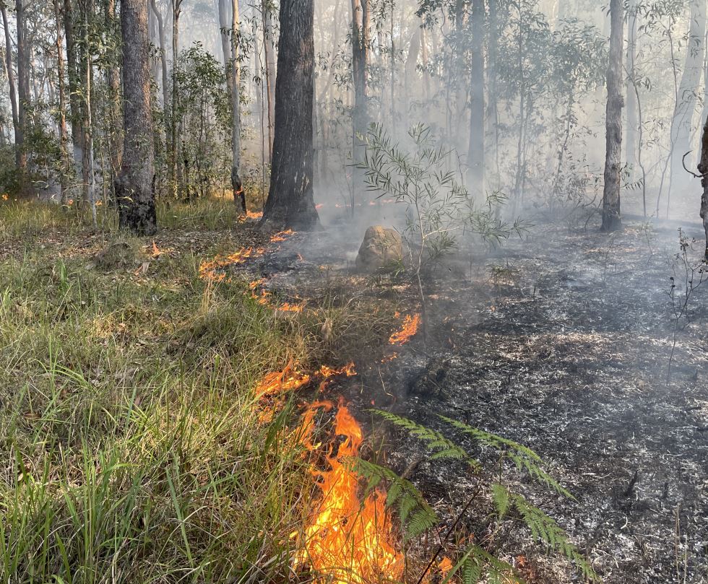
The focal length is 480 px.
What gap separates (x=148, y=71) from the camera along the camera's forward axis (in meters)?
7.75

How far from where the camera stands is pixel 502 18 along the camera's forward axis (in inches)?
476

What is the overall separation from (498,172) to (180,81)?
8738mm

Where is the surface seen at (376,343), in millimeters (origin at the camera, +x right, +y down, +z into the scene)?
(204, 474, 4426)

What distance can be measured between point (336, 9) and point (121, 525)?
36.9m

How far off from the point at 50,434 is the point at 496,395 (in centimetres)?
283

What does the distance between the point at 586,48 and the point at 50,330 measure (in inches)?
519

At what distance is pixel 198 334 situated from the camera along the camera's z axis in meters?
3.99

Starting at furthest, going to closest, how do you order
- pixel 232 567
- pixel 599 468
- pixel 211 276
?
pixel 211 276 → pixel 599 468 → pixel 232 567

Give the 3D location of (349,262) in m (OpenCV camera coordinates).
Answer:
(-0.07, -0.42, 6.86)

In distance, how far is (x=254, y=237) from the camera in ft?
26.5

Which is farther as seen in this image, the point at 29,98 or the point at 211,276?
the point at 29,98

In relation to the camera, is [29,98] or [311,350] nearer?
[311,350]

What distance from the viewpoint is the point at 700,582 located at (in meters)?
1.98

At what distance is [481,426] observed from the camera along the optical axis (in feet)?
10.4

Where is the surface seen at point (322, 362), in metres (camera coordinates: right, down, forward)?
(-0.27, 0.60, 4.08)

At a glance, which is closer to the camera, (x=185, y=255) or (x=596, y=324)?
(x=596, y=324)

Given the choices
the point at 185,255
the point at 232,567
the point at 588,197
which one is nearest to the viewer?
the point at 232,567

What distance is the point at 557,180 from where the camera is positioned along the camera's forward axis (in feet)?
39.6

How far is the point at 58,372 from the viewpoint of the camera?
293 cm

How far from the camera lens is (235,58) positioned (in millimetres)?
10688

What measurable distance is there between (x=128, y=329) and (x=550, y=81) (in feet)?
46.2

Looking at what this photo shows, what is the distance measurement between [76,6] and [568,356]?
16.7m
